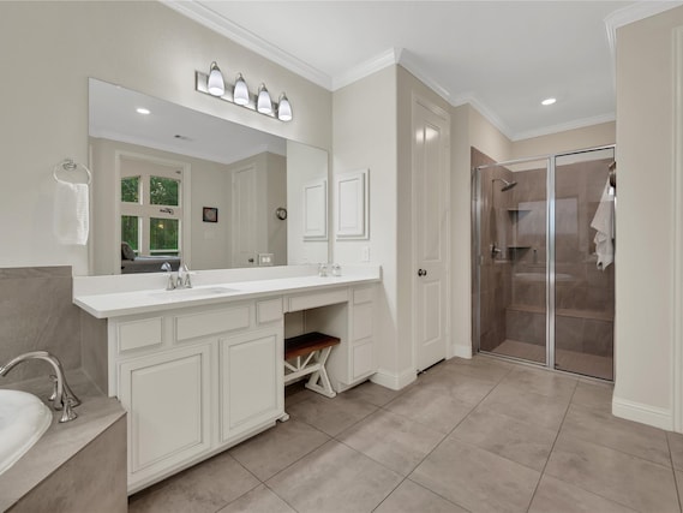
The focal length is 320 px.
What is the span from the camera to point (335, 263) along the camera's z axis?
286cm

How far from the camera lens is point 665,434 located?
6.18ft

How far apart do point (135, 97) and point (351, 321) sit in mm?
1920

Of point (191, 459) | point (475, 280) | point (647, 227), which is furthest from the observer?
point (475, 280)

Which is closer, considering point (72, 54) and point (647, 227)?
point (72, 54)

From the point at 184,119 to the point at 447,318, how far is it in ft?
9.00

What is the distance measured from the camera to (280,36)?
2291 mm

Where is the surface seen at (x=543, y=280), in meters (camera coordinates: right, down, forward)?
(1.98, 0.24, 3.16)

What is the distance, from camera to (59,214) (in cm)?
155

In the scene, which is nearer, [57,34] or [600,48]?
[57,34]

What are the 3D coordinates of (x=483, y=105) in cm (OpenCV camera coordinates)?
(150, -160, 340)

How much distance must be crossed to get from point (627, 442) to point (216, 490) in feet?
7.21

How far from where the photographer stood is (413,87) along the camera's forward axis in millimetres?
2685

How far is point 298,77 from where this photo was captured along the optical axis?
266 cm

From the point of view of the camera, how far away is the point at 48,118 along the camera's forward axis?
1.56 meters

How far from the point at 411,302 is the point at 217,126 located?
195cm

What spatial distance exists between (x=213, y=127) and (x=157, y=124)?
1.10 feet

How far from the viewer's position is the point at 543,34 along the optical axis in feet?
7.50

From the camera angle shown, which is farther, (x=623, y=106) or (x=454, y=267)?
(x=454, y=267)

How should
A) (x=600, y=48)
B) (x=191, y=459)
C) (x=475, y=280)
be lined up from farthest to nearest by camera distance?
(x=475, y=280)
(x=600, y=48)
(x=191, y=459)

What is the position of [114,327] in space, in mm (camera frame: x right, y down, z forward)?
(-925, 289, 1337)

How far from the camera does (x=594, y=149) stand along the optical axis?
8.96ft

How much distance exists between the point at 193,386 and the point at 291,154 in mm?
1826
